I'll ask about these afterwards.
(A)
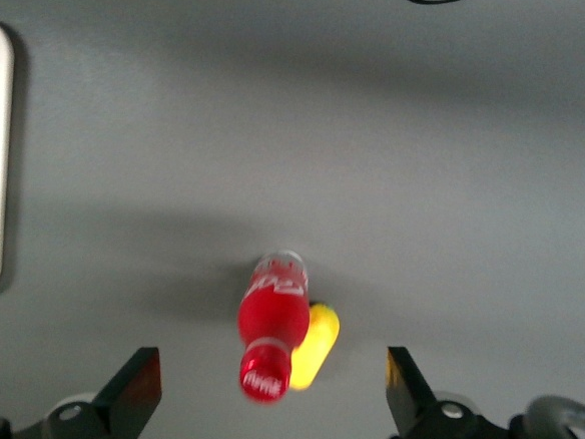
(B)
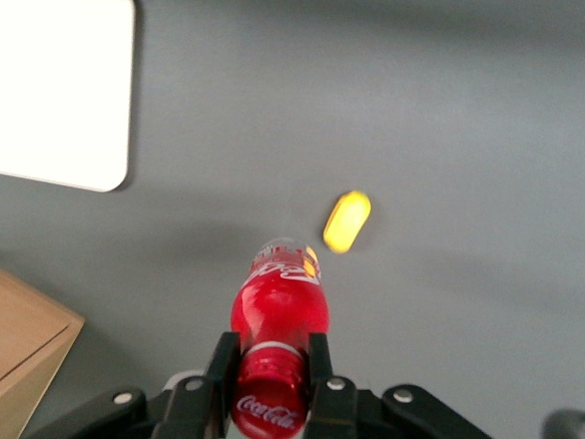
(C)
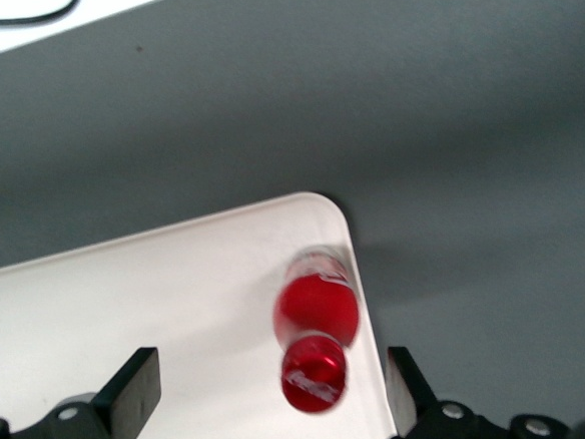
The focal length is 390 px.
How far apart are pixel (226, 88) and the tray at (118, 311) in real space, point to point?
214 millimeters
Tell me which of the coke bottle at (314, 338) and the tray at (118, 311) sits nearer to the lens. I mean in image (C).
the coke bottle
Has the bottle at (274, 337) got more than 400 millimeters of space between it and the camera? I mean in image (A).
no
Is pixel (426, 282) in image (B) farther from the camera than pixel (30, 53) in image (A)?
yes
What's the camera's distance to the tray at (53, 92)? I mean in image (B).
505 millimeters
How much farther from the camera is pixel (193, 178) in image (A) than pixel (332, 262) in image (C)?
58 millimeters
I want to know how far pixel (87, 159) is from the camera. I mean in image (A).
355 millimeters
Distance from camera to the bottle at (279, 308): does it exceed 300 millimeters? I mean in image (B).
no
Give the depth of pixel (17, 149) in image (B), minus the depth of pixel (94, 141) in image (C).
202 millimeters
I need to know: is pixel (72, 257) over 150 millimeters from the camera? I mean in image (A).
yes
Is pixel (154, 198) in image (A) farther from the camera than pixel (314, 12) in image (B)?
no
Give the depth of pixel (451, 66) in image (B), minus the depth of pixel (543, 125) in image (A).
120 millimeters
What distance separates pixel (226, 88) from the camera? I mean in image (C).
319 millimeters
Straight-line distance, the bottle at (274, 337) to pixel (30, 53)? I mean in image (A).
332 millimeters
